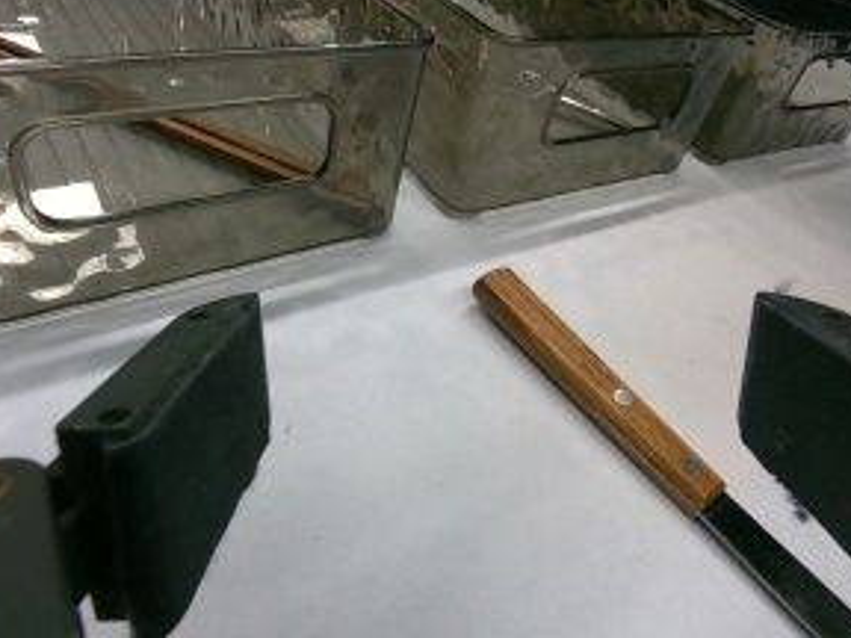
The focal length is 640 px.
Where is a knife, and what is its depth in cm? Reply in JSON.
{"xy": [678, 471], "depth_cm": 17.7}
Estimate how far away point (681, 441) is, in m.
0.18
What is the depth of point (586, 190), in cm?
30.2
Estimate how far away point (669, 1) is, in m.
0.33
